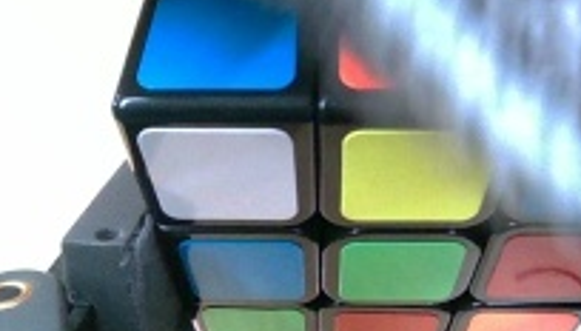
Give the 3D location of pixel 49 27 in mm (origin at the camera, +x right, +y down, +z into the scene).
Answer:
(-99, -57, 258)

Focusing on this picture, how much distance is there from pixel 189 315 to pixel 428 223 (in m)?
0.041

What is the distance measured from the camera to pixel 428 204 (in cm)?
7.4

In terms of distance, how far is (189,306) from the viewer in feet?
0.310

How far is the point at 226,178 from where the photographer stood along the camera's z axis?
0.072 m

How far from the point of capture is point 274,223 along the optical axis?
7.8cm

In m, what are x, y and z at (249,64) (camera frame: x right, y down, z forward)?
(-0.004, -0.011, 0.067)

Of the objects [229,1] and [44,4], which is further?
[44,4]

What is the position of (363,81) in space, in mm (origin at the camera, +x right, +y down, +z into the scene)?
(8, -9, 65)

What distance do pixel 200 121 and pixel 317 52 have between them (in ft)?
0.048

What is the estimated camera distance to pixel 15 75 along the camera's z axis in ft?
0.802

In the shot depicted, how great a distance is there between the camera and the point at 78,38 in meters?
0.253

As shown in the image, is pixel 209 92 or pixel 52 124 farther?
pixel 52 124

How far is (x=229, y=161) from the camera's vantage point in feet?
0.229

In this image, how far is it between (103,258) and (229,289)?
0.022 metres

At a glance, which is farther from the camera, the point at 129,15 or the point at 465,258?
the point at 129,15

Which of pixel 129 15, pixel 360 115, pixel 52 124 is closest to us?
pixel 360 115

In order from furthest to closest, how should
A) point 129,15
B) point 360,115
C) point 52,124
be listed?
point 129,15
point 52,124
point 360,115

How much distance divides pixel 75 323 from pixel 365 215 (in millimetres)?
37

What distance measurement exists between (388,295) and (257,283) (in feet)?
0.062

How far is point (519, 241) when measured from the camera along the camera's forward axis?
0.079 m

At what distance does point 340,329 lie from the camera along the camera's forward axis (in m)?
0.097
